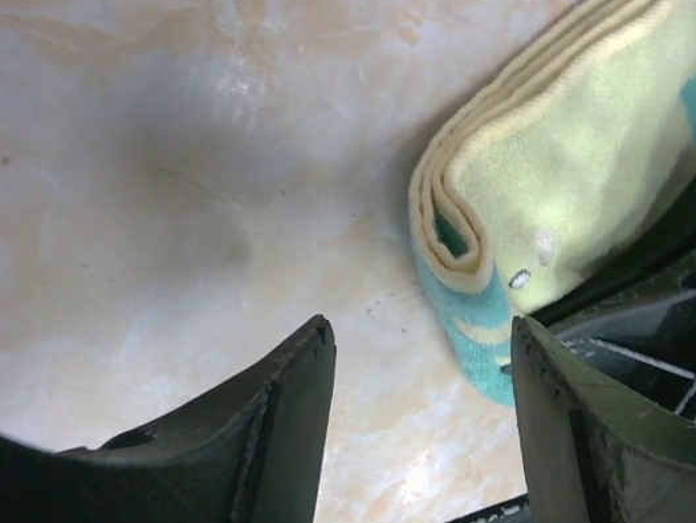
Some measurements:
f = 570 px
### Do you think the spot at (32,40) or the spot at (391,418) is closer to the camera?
spot at (32,40)

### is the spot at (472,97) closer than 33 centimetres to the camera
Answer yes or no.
Yes

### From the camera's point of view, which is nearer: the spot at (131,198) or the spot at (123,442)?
spot at (123,442)

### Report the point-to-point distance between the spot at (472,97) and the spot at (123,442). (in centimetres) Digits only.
14.3

